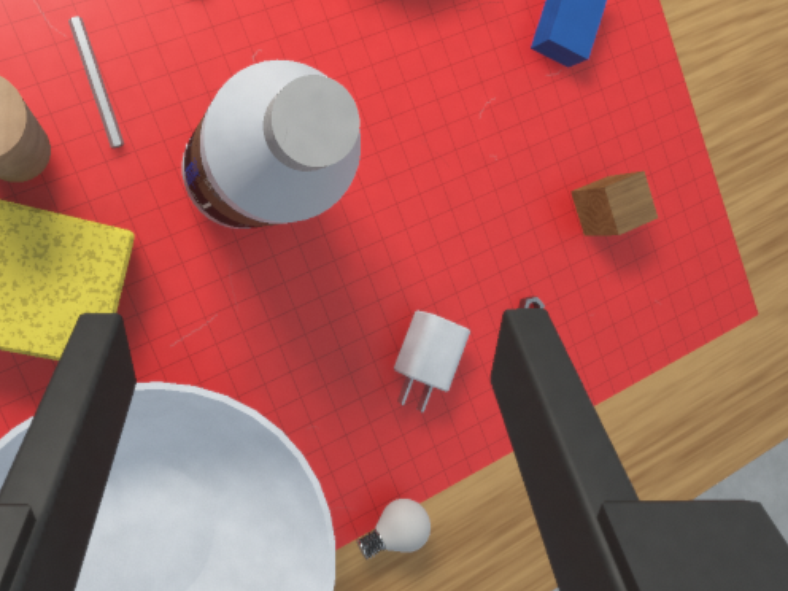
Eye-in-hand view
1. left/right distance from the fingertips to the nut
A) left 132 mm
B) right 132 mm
B) right 132 mm
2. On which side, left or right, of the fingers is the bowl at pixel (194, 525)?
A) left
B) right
A) left
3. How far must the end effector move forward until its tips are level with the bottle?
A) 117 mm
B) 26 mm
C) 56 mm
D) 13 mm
A) 117 mm
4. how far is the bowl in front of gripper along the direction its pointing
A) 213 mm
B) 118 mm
B) 118 mm
